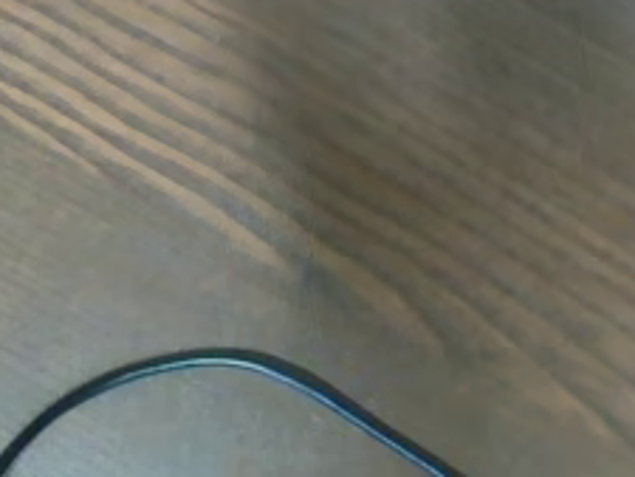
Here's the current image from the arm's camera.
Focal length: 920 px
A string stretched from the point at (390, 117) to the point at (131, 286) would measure 11.5 cm.
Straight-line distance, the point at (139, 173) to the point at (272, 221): 5.0 cm.
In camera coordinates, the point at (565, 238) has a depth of 34.8 cm.
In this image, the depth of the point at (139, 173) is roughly 34.1 cm.
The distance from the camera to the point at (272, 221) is 34.1 cm.
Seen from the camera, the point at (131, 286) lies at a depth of 33.2 cm.
